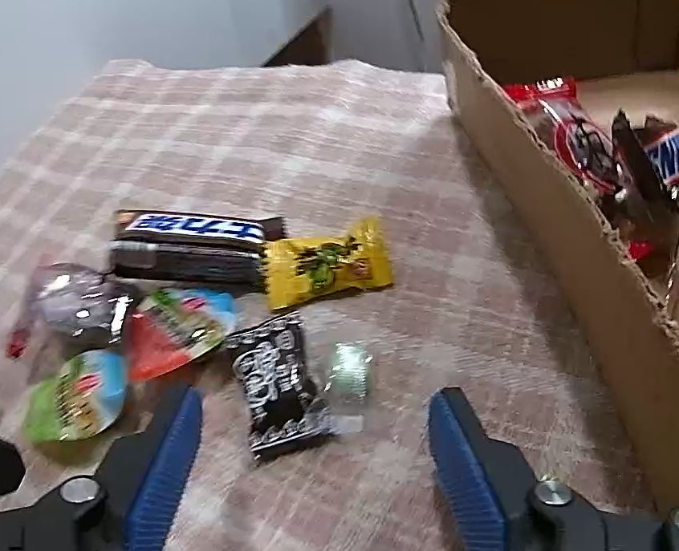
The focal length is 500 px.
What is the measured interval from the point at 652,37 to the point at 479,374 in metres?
0.222

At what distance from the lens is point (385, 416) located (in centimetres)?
15.3

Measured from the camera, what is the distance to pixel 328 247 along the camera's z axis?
0.187 meters

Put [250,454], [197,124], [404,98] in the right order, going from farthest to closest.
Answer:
[197,124]
[404,98]
[250,454]

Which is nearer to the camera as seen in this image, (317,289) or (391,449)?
(391,449)

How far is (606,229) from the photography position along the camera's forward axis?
0.329 ft

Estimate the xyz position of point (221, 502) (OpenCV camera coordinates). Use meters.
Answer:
(-0.037, 0.073, 0.143)

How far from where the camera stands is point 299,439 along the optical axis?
0.494 ft

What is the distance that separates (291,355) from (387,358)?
0.032m

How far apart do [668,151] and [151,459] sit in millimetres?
183

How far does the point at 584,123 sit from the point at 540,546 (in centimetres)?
14.5

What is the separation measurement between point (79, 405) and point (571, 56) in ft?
0.914

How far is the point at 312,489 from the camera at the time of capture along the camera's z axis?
142mm

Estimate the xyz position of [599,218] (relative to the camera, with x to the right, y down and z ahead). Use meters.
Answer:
(0.060, -0.013, 0.103)

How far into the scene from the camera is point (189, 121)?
288 millimetres

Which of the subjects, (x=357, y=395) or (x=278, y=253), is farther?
(x=278, y=253)

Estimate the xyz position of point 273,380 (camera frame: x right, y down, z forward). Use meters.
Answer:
(-0.021, 0.034, 0.158)

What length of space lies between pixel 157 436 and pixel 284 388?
6.7 centimetres

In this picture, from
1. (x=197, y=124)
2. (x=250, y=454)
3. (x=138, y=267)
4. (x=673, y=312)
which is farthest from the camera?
(x=197, y=124)

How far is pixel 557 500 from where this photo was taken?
0.074 m

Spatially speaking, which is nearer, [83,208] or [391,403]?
[391,403]

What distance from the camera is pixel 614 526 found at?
0.233 feet

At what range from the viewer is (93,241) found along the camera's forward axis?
0.776 feet
